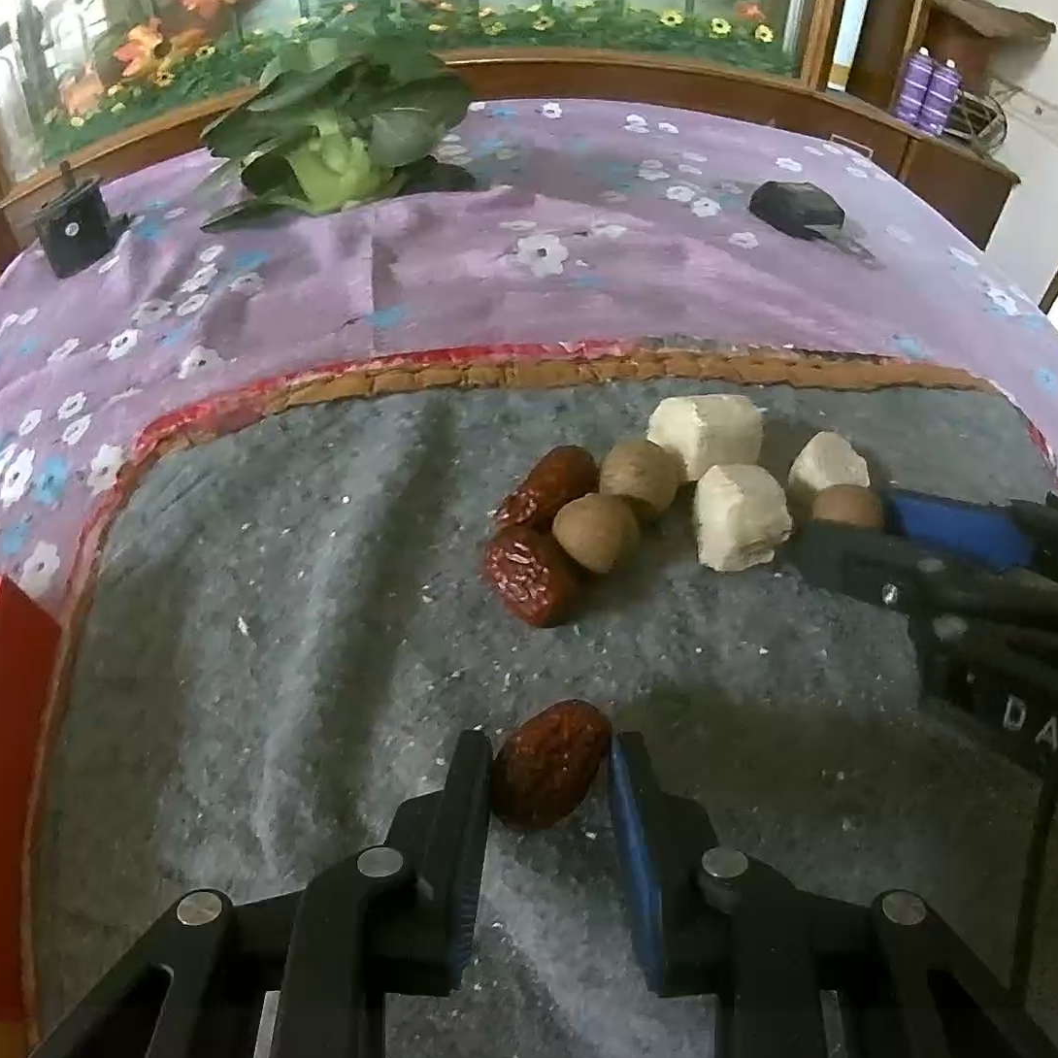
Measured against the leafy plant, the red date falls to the right in the image.
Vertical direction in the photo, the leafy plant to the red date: down.
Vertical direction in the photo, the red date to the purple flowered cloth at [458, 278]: up.
